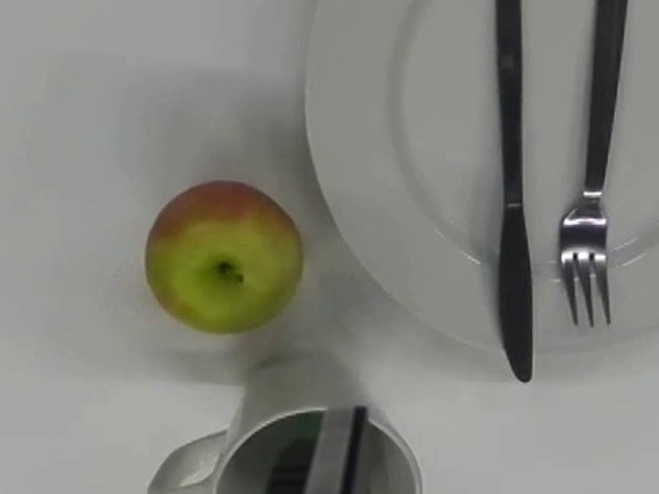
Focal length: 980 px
**Question:** Is the apple's width bigger than 30 mm? Answer yes or no.
**Answer:** yes

